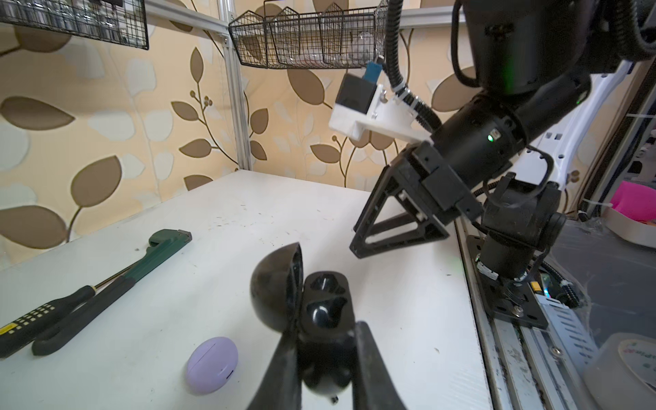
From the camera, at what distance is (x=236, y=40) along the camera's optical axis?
682 millimetres

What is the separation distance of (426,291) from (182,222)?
509mm

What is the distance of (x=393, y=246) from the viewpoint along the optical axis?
0.194 metres

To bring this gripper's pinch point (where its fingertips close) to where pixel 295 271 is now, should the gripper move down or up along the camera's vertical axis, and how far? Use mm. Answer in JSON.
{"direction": "up", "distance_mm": 25}

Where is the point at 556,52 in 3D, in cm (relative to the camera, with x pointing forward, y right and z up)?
(12.5, 12.4, 7.8)

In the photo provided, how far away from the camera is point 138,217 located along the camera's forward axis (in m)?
0.527

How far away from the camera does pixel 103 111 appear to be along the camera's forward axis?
18.87 inches

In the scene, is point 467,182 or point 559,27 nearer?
point 559,27

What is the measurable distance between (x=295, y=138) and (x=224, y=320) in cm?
60.7

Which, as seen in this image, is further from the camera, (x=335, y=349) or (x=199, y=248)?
(x=199, y=248)

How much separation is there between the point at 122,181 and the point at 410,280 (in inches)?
25.63

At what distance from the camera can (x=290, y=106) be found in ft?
2.475

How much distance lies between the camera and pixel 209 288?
0.347 metres

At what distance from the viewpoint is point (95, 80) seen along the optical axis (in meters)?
0.460

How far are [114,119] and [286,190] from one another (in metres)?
0.409

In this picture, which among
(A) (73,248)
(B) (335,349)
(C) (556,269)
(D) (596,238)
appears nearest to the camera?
(B) (335,349)

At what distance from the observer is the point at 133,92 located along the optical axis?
0.523 m

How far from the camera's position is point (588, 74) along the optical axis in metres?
0.154

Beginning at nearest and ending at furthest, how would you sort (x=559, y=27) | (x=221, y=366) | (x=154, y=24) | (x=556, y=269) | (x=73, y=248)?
(x=559, y=27) → (x=221, y=366) → (x=556, y=269) → (x=73, y=248) → (x=154, y=24)

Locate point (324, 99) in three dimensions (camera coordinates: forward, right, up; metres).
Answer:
(0.706, -0.009, 0.301)

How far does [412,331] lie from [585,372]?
0.176m

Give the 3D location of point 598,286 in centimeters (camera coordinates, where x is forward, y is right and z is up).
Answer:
(36.6, 43.3, -12.3)

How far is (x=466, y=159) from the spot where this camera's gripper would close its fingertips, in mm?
159

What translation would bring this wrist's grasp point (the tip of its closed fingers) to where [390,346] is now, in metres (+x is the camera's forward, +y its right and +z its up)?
(0.182, 0.076, -0.109)

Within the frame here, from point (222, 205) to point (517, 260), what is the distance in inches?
23.77

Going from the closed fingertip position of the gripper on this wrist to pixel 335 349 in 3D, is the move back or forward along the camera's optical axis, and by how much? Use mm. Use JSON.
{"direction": "back", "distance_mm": 23}
